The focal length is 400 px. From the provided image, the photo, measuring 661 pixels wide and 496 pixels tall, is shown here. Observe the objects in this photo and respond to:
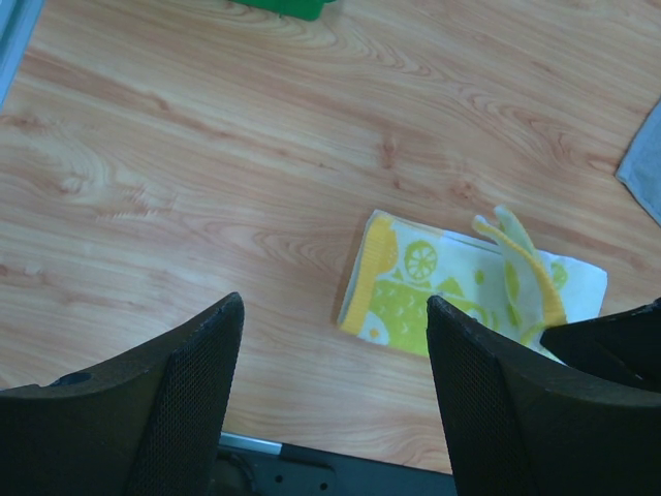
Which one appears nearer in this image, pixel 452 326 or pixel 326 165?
pixel 452 326

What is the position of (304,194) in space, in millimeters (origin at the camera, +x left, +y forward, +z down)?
(31, 372, -52)

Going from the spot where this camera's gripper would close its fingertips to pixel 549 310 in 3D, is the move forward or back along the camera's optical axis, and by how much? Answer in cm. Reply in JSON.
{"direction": "forward", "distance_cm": 12.4}

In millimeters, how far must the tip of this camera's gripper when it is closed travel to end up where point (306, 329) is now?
222

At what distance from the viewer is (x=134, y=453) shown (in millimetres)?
71

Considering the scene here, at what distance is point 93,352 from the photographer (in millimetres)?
323

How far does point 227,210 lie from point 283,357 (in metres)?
0.139

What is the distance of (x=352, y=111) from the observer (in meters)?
0.389

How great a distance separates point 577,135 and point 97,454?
0.519 meters

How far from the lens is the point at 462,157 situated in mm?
412

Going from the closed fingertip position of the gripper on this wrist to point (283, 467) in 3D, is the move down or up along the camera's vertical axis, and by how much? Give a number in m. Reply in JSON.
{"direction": "down", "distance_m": 0.167}

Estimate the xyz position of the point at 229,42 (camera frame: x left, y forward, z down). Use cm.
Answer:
(9.9, 36.7, -19.1)

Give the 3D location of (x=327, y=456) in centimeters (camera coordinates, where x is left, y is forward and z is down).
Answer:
(0.9, 35.9, 18.4)

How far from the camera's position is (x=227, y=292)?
0.350 metres

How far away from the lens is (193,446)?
0.099 meters

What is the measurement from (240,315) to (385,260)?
0.773ft

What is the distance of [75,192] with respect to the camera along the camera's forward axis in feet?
1.079

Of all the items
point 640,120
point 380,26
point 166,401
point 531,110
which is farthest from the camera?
point 640,120

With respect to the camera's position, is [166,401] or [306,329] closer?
[166,401]

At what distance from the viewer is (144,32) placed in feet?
1.151

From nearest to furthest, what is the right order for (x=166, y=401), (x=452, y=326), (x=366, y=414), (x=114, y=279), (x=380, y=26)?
(x=166, y=401)
(x=452, y=326)
(x=114, y=279)
(x=366, y=414)
(x=380, y=26)

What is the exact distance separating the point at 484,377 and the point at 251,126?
328mm

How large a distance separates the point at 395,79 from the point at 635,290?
35.7 cm

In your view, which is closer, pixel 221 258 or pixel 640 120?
pixel 221 258

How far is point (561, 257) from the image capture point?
0.415m

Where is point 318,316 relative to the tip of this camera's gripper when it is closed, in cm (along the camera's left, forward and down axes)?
(1.6, 21.8, 3.9)

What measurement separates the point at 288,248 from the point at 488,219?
20.7 cm
